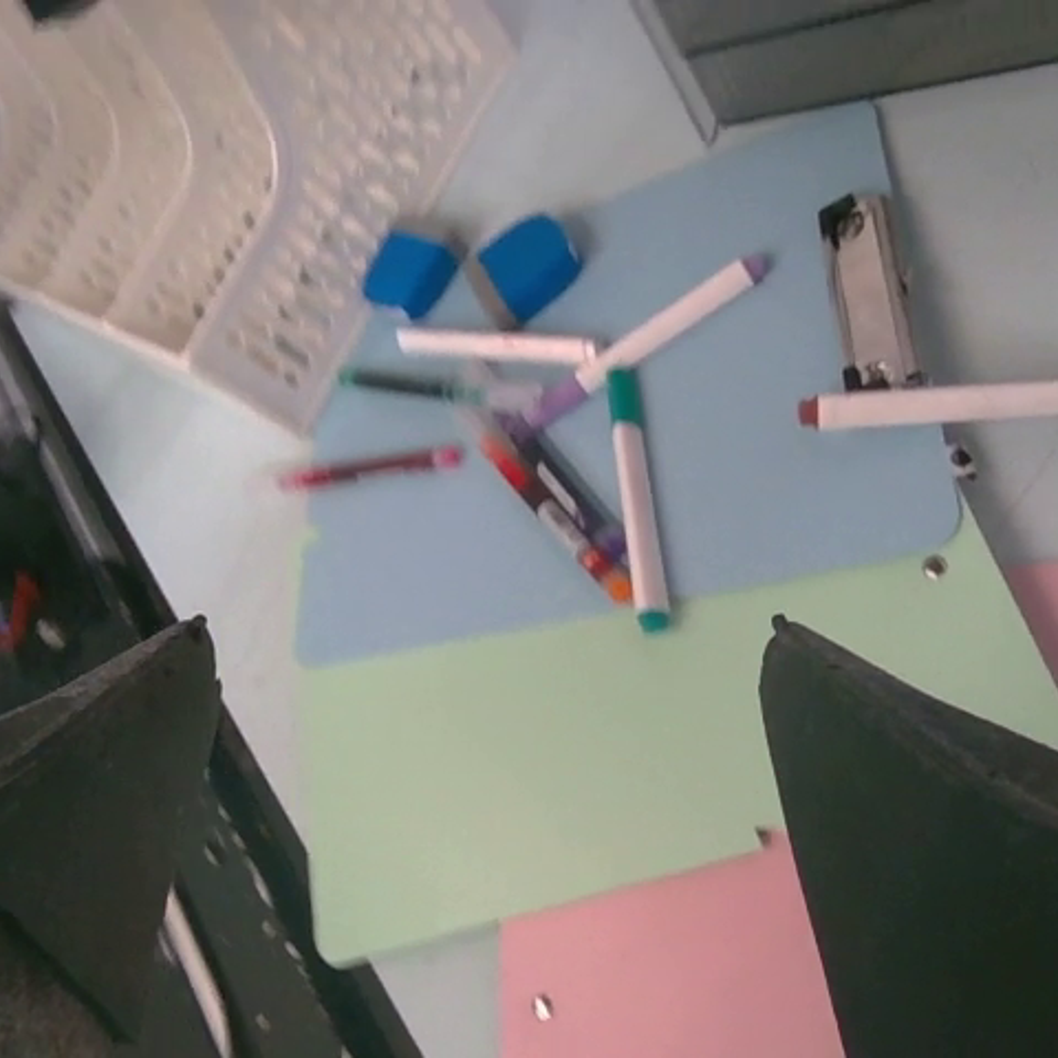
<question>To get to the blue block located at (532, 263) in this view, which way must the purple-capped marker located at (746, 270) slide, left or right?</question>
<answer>Left</answer>
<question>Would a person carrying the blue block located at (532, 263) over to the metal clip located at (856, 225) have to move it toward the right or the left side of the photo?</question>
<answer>Right</answer>
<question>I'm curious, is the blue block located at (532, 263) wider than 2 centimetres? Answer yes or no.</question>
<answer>Yes</answer>
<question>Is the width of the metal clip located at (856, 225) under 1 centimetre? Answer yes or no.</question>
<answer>No</answer>
